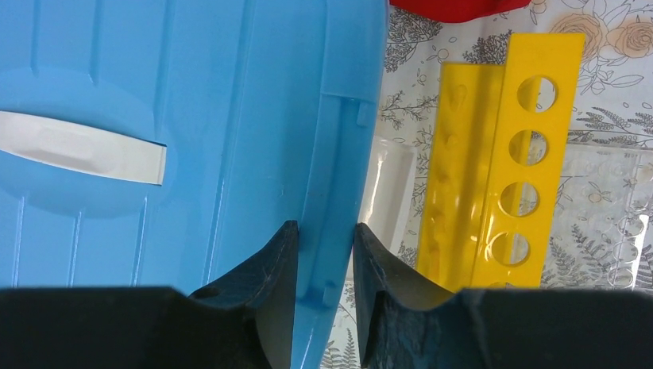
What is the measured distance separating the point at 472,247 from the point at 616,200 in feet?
0.38

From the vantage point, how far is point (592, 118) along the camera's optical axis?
0.883 ft

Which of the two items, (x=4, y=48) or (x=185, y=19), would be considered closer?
(x=185, y=19)

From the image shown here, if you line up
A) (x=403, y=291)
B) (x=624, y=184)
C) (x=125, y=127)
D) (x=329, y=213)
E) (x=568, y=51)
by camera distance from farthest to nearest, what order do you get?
(x=624, y=184) → (x=568, y=51) → (x=125, y=127) → (x=329, y=213) → (x=403, y=291)

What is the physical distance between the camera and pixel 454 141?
0.949ft

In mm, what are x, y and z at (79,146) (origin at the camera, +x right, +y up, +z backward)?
(-127, 20, -176)

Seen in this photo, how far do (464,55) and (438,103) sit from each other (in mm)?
46

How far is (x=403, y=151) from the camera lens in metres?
0.32

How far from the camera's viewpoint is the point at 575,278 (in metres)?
0.28

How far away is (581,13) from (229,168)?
296mm

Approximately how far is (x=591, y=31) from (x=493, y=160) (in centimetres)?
15.6

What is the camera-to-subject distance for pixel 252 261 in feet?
0.32

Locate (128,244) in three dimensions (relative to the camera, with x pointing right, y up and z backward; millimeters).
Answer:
(-102, -31, -176)

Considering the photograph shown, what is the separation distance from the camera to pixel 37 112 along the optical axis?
7.24 inches

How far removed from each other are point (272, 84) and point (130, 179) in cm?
9.0

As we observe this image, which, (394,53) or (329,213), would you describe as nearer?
(329,213)

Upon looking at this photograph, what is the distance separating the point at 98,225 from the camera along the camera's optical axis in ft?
0.59

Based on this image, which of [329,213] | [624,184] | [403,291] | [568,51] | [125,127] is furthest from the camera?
[624,184]

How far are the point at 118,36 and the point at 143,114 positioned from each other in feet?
0.13

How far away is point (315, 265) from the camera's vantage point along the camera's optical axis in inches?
5.57

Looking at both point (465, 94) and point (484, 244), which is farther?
point (465, 94)

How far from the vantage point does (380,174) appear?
322 mm

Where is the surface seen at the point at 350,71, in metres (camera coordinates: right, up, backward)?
(0.009, 0.043, -0.130)
